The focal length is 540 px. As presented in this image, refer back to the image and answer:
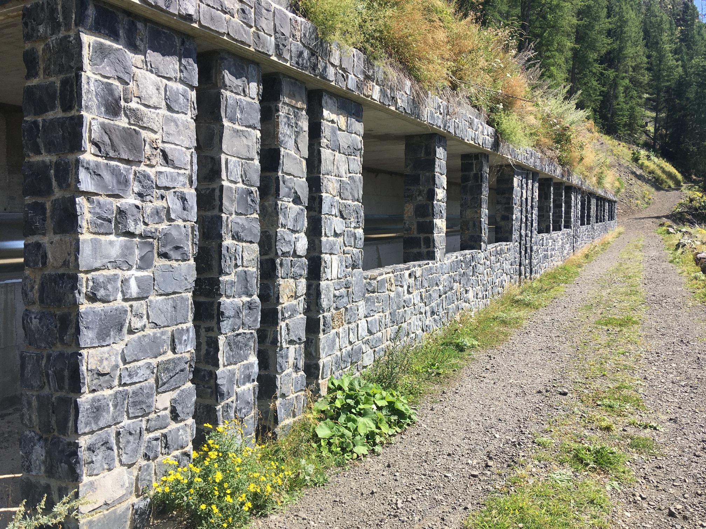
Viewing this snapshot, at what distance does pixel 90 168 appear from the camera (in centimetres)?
311

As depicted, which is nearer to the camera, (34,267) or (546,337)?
(34,267)

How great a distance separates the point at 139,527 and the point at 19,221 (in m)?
4.12

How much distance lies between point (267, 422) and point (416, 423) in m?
1.55

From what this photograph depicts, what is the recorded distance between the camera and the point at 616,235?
31703mm

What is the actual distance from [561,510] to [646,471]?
1.06 m

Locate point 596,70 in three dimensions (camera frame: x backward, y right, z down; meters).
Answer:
(-45.41, 20.30, -16.21)

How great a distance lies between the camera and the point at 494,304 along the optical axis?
10820mm

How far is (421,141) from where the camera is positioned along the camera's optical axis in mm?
8047

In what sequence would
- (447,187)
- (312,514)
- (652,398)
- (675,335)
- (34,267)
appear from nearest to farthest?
(34,267) → (312,514) → (652,398) → (675,335) → (447,187)

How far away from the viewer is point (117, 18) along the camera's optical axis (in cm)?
324

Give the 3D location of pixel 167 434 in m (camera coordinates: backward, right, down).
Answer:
(-3.65, -1.24, 1.14)

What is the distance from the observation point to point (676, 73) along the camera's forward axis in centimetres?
5738

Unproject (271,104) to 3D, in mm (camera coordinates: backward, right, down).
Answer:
(-4738, -712, -1395)

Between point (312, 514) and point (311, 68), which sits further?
point (311, 68)

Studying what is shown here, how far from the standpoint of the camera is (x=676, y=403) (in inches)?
224

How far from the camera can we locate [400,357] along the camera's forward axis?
6.48 m

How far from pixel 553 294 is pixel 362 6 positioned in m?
8.94

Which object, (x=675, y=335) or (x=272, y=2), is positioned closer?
(x=272, y=2)

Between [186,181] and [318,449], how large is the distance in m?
2.52

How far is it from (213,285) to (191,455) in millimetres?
1226

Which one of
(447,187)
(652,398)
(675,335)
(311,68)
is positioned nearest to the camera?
(311,68)

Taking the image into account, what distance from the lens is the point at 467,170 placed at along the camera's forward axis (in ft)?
33.6
